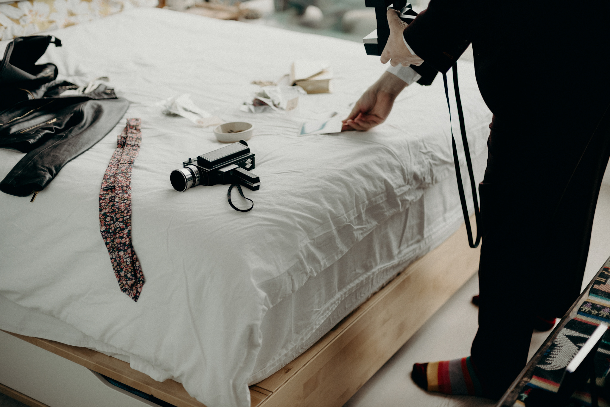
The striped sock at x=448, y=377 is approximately 0.09 m in width.
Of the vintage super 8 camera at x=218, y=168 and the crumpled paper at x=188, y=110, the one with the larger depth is the crumpled paper.
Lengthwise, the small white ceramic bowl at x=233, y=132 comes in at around 0.10 m.
